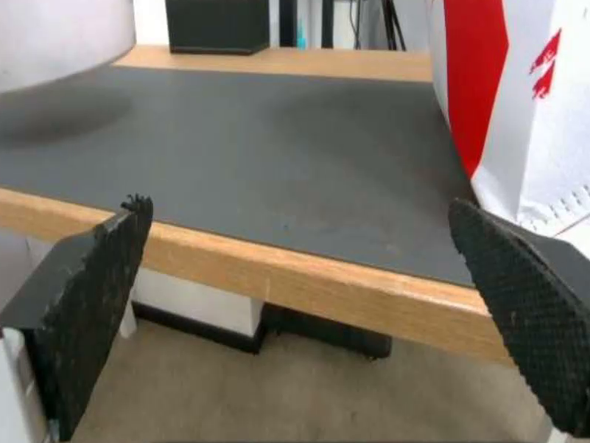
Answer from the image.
> If I'm looking through this camera, how far away is the surface at (166, 357)? In mm, please.
roughly 1214 millimeters
> I'd like to know the distance between the surface at (119, 387) and the surface at (60, 346). In mm, please.
roughly 1241 millimeters
> depth from camera for the surface at (399, 133)
In mm, please.
roughly 387 millimeters
> Find the distance between the surface at (60, 346) and the camera. In mm, please.
roughly 75 millimeters
> Where along the depth axis is the surface at (365, 278), counting from the camera? In mm, please.
roughly 222 millimeters
> Find the distance between the surface at (99, 346) and the camera. In mm, please.
roughly 91 millimeters
> What's the range from the camera to the surface at (119, 387)? In mm, please.
roughly 1136 millimeters
> Between the surface at (99, 346) and the surface at (399, 133), how far is it? In mm, please.
roughly 350 millimeters
